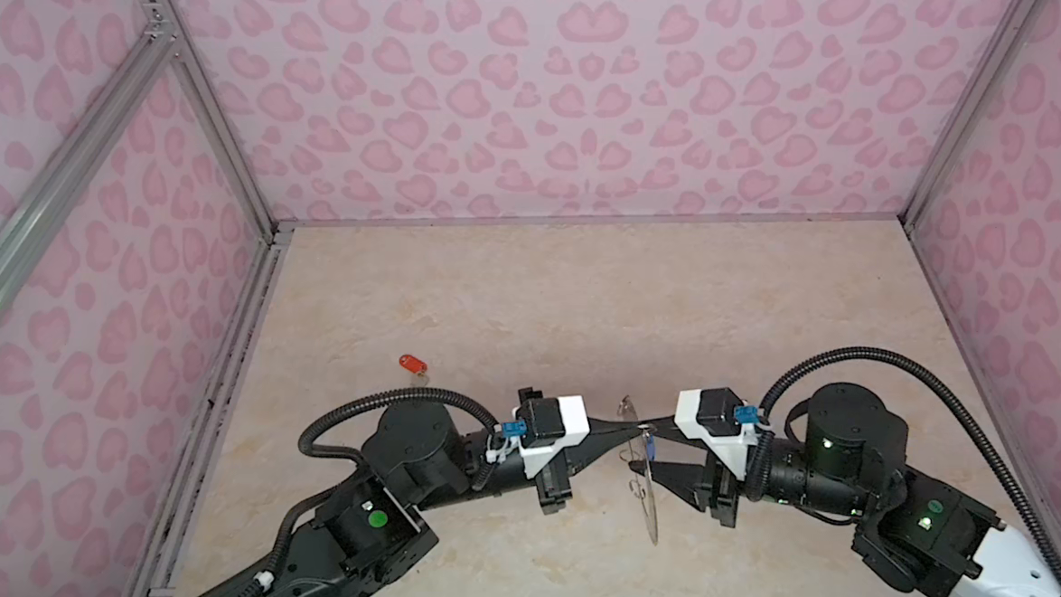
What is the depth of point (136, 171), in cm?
92.0
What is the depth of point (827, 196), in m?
1.228
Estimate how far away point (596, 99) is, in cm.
107.5
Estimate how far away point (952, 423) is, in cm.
52.1
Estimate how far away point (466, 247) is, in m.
1.203
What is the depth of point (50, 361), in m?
0.759
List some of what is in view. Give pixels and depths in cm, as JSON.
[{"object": "diagonal aluminium frame bar", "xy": [154, 46], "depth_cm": 90.0}]
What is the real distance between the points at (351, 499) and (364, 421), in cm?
14.3
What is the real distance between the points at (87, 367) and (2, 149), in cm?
27.2
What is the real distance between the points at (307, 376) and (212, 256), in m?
0.267
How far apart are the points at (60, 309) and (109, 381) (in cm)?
12.2
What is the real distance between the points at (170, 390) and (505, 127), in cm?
64.9
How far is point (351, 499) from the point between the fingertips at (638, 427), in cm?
25.3
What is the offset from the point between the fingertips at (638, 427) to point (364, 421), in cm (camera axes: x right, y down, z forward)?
-20.3, -3.7, -14.9
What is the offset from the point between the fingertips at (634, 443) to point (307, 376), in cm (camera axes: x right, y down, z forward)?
-45.7, -0.9, 38.7
